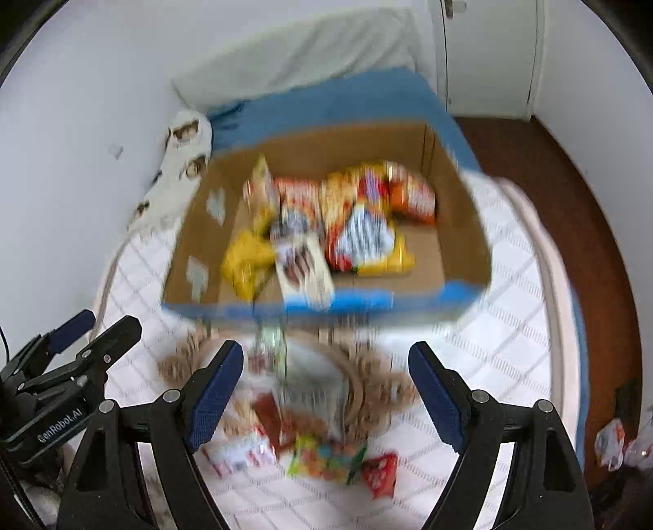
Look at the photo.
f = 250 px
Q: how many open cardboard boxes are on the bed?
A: There is one open cardboard box on the bed.
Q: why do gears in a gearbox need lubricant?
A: It cuts friction and wear between the teeth and helps carry heat away.
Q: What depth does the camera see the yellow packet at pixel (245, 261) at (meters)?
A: Roughly 0.34 m.
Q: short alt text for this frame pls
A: Robot grippers facing a bed with snacks
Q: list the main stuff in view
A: Black gripper jaws, an open cardboard box, snack packets, a bed with a pillow, and a door.
